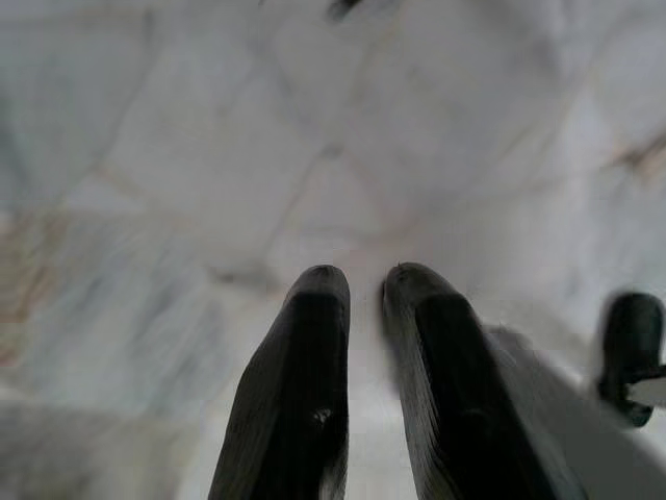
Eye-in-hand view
**What is the distance between the camera and the spot at pixel [169, 350]?
Options: 0.325 m | 0.670 m | 0.466 m**
0.670 m

**What's the distance to the spot at pixel [79, 134] from the camera position?
Options: 0.831 m | 0.384 m | 1.799 m | 0.177 m**
0.831 m

**What's the range from the camera to the spot at pixel [76, 130]?
Options: 0.834 m | 1.440 m | 2.488 m**
0.834 m

**So how far away from us is the spot at pixel [75, 96] in this picture?
Options: 0.234 m | 0.444 m | 0.843 m**
0.843 m

**Can you tell how far the spot at pixel [154, 104] is from the camera?
Options: 1.365 m | 0.280 m | 0.806 m | 0.475 m**
0.806 m

**Is it more than 0.4 m from the camera to the spot at pixel [251, 250]?
Options: No | Yes**
Yes

**Quick one: depth of the spot at pixel [77, 131]?
Options: 1.566 m | 0.833 m**
0.833 m

**Say how far the spot at pixel [251, 250] is from the spot at pixel [77, 131].
Options: 0.481 m | 0.227 m**
0.481 m

